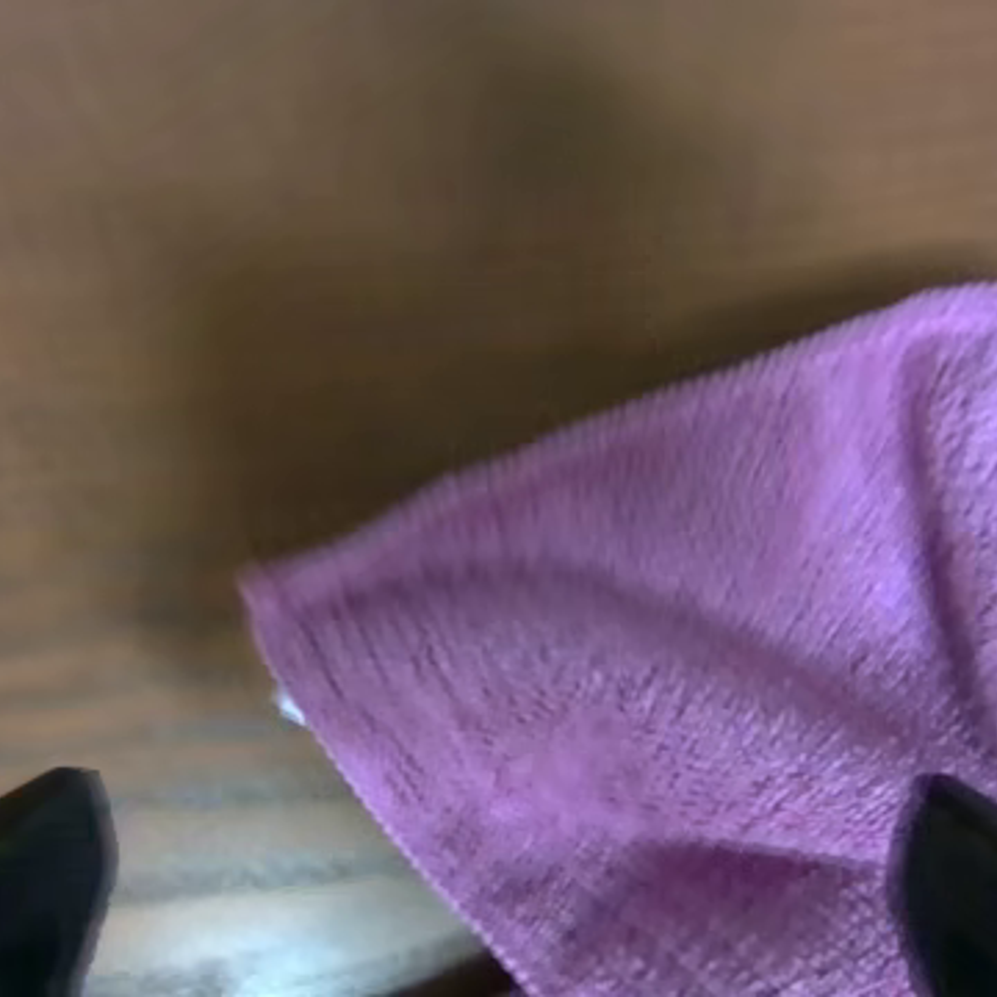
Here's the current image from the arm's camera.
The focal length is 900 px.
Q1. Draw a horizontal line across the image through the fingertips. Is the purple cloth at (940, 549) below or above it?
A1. above

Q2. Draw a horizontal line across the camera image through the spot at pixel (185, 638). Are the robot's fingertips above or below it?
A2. below

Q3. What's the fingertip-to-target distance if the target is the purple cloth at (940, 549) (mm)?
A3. 110

